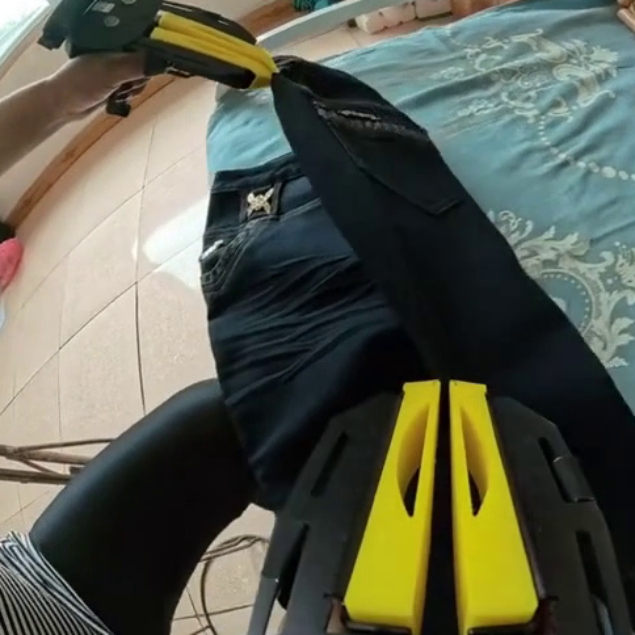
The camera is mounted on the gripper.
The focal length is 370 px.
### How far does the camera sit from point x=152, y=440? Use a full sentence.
From where the picture was taken, point x=152, y=440 is about 435 mm away.

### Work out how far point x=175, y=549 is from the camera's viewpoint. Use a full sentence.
From where the picture was taken, point x=175, y=549 is about 411 mm away.

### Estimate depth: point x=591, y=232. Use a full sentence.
Point x=591, y=232 is at a depth of 377 mm.

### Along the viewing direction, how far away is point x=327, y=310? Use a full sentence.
From where the picture was taken, point x=327, y=310 is about 448 mm away.

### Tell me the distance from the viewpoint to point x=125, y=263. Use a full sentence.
The distance from the camera to point x=125, y=263 comes out to 1874 mm.

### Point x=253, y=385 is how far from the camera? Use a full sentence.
From the viewpoint of this photo, point x=253, y=385 is 453 mm away.

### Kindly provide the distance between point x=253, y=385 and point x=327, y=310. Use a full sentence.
The straight-line distance between point x=253, y=385 and point x=327, y=310 is 125 mm.

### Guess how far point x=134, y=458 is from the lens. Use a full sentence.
The estimated depth of point x=134, y=458 from the camera is 423 mm.

